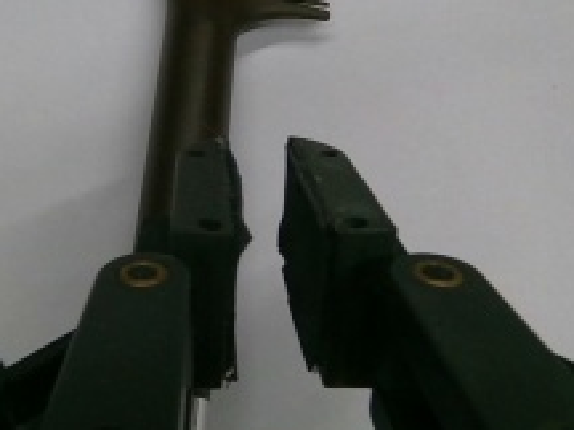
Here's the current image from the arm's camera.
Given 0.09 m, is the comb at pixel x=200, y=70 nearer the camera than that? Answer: No.
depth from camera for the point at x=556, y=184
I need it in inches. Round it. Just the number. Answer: 7
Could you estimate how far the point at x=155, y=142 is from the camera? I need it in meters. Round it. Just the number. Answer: 0.13
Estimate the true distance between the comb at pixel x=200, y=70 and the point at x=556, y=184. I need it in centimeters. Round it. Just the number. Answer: 10
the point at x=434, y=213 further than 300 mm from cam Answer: No.
